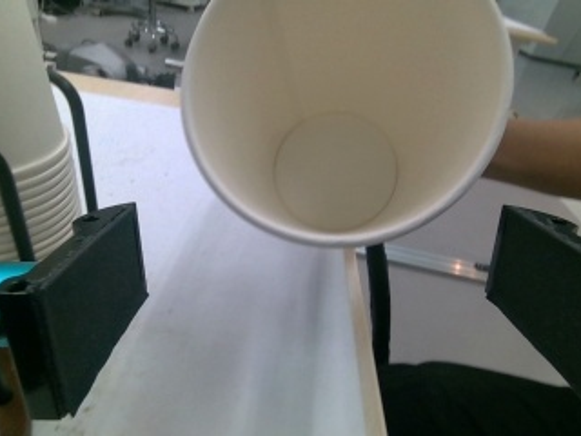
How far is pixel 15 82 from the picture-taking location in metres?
0.15

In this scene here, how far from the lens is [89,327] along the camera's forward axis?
0.248ft

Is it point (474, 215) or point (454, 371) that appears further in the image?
point (474, 215)

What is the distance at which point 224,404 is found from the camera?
0.21 m

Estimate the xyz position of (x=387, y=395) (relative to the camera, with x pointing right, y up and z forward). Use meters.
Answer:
(0.095, -0.174, 0.388)

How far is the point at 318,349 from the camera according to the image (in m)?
0.25

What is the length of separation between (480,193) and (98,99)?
1.81 meters

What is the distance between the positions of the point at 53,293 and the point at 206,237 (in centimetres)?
25.6

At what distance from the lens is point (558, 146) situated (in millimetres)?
346

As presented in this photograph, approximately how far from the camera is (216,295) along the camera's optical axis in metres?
0.27

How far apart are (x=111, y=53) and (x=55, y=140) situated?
90.39 inches

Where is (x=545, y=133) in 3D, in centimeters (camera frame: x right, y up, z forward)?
(22.4, 7.4, 35.0)

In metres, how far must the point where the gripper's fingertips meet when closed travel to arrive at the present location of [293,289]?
0.18

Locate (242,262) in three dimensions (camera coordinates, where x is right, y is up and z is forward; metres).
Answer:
(-0.037, -0.034, 0.301)

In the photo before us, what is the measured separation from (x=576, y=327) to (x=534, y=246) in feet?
0.06

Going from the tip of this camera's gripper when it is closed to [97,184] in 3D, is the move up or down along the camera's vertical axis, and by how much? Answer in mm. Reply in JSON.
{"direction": "up", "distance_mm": 38}

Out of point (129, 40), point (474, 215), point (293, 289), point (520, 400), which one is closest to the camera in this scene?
point (293, 289)

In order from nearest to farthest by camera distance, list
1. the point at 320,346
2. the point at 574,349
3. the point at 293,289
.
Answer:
the point at 574,349
the point at 320,346
the point at 293,289

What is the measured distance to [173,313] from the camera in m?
0.25

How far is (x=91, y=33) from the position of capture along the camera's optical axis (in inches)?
110.73

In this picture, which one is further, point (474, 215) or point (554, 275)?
point (474, 215)

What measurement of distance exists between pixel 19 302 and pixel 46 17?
3728 millimetres

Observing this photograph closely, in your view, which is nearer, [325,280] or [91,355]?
[91,355]

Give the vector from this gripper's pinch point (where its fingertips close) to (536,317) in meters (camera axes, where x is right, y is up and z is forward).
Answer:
(0.046, -0.014, -0.029)

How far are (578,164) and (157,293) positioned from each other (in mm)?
361

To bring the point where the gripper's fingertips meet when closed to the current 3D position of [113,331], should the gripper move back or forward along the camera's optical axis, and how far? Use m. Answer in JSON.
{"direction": "back", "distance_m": 0.028}

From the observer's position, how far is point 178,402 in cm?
20.4
